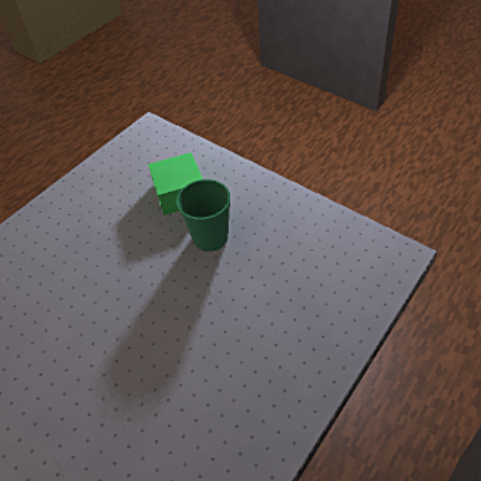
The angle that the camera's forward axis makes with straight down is 38 deg.
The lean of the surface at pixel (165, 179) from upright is 90 deg.
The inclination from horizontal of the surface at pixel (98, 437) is 0 deg.
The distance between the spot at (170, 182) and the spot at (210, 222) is 0.144 m.
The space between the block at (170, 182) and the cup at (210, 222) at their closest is 0.042 m.
